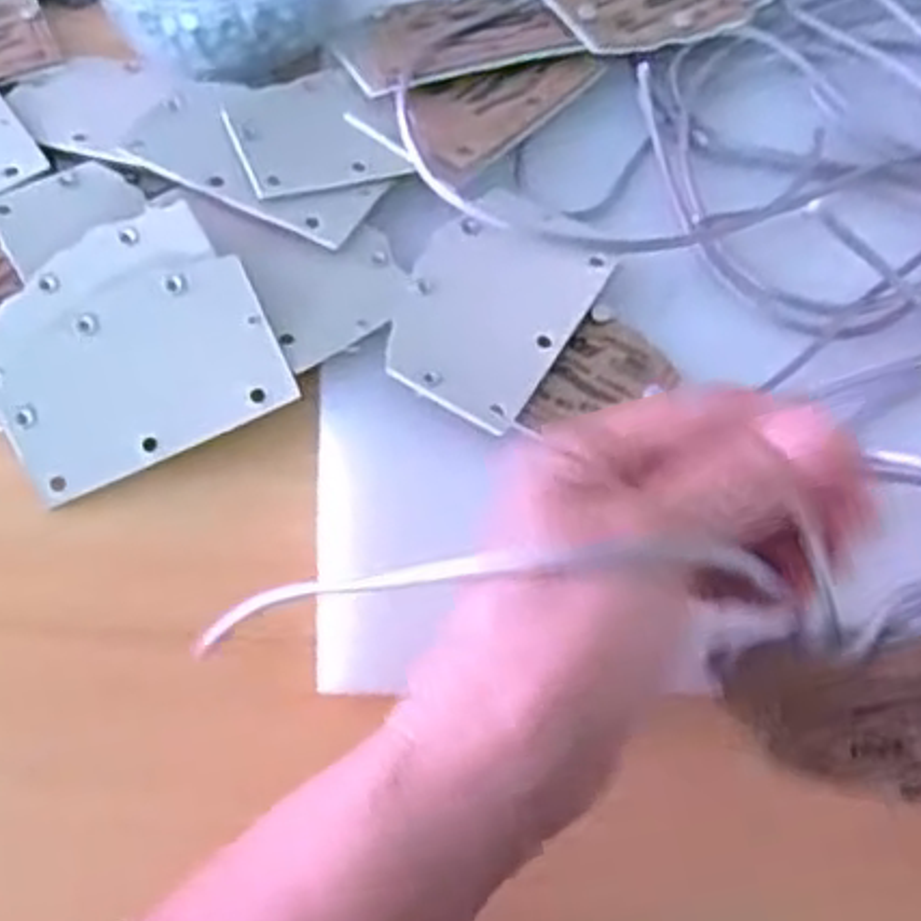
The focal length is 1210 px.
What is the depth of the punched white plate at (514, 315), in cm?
38.4
